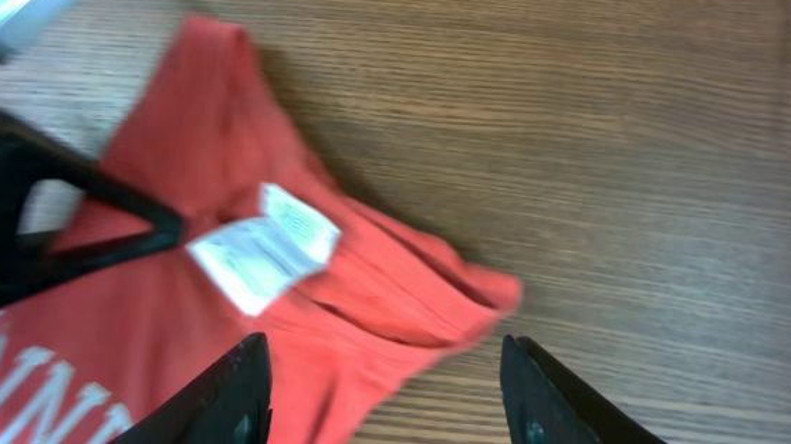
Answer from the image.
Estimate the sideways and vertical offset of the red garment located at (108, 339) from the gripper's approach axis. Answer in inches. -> left by 5.3, then down by 3.2
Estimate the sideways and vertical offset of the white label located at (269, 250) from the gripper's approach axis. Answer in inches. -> left by 2.4, then down by 1.8
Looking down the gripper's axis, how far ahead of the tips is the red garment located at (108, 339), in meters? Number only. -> 0.092
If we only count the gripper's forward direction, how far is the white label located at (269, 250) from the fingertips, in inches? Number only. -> 4.4
